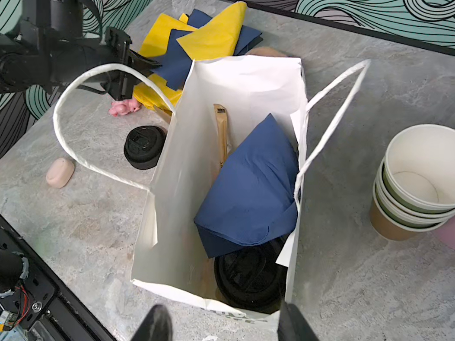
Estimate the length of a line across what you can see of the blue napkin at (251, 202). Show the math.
True span ≈ 9.2 cm
Edge pixels: (232, 153), (266, 241)
Span in the image = √((266 - 232)² + (241 - 153)²) = 94 px
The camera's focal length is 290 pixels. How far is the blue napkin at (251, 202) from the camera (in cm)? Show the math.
Depth = focal length × true span / span in the image = 290 × 9.2 / 94 = 28.4 cm
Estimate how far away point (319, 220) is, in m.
0.461
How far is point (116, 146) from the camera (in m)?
0.628
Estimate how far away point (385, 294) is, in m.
0.397
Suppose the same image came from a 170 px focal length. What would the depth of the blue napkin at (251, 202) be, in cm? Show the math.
Depth = focal length × true span / span in the image = 170 × 9.2 / 94 = 16.6 cm
